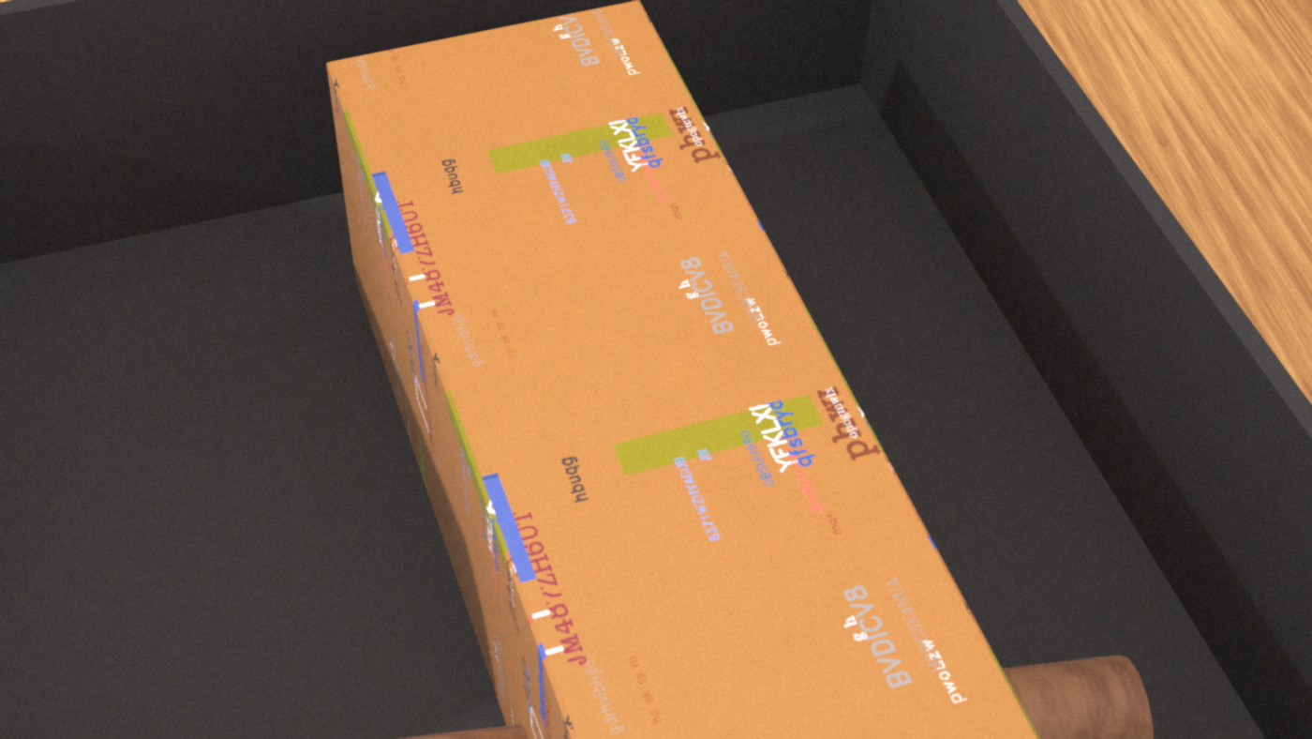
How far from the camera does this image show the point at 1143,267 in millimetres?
392

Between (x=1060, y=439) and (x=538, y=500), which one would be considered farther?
(x=1060, y=439)

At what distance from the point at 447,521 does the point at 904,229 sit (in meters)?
0.149

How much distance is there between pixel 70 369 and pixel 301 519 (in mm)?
72

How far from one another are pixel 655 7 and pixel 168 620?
18.9 centimetres

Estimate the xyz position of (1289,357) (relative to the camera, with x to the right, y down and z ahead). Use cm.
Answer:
(15.1, -0.3, 46.1)

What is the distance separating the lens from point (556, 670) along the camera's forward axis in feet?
1.030

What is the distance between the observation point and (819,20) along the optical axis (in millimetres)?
497

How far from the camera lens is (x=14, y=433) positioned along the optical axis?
433 millimetres

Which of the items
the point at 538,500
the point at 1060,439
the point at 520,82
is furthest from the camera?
the point at 1060,439

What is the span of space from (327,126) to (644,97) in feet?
0.324

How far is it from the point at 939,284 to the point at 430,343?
0.514 feet

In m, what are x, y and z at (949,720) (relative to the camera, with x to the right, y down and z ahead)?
(0.047, 0.056, 0.309)

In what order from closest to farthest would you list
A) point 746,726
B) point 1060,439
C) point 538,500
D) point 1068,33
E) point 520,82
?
1. point 746,726
2. point 538,500
3. point 520,82
4. point 1060,439
5. point 1068,33

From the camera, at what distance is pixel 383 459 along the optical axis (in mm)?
430

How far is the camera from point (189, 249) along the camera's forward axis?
0.472m

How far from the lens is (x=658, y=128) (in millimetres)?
401

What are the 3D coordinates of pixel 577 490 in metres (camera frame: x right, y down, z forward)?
(-0.014, 0.021, 0.338)

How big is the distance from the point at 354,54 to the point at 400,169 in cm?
7.5

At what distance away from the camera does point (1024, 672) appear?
0.370 m

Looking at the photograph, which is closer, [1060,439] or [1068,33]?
[1060,439]

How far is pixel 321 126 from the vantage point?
0.468 metres

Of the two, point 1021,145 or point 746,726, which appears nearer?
point 746,726
